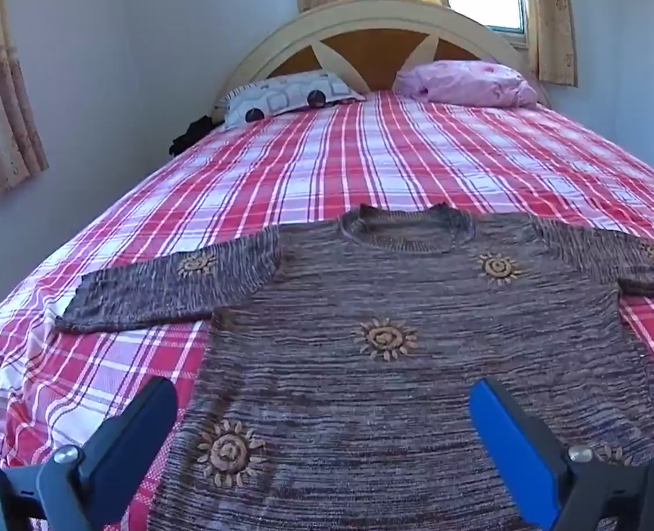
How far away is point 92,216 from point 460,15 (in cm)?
212.3

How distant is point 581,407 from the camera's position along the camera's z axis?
7.64 inches

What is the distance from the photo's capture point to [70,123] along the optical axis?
1.251 meters

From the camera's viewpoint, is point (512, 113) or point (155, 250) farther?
point (512, 113)

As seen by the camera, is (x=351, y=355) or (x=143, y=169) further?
(x=143, y=169)

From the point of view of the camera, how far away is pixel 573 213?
1.462 feet

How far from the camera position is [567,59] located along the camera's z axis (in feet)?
4.355

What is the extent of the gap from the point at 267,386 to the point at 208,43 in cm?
203.9

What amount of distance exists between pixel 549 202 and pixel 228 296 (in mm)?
506

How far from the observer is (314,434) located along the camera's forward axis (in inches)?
8.87

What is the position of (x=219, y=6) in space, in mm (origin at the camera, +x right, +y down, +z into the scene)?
(-595, -1473, 1513)

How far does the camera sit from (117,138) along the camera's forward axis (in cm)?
160.7

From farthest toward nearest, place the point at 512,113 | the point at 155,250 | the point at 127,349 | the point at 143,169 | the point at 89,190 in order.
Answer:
the point at 143,169, the point at 89,190, the point at 512,113, the point at 155,250, the point at 127,349

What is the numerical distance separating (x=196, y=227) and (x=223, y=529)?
1.537ft

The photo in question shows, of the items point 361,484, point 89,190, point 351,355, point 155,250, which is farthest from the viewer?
point 89,190

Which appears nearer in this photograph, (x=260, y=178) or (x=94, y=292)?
(x=94, y=292)

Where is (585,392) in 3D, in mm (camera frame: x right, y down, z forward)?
(199, 95, 201)

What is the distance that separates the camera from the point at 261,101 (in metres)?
1.328

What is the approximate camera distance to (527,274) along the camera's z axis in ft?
1.097

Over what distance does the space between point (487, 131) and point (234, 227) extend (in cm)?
75.0

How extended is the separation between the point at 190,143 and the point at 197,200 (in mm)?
1214

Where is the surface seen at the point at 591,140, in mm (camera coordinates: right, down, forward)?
(819, -394, 807)

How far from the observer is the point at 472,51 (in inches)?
57.73
